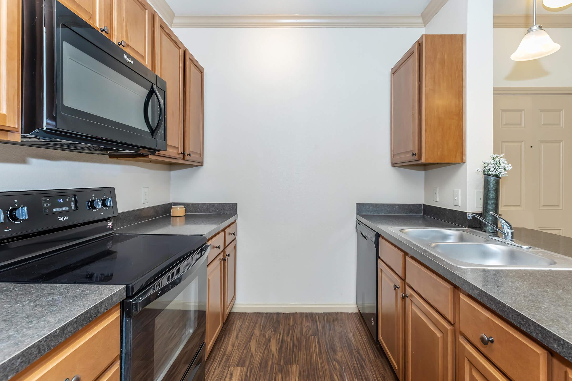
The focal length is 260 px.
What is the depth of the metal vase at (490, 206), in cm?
158.5
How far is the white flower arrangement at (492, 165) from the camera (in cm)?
158.0
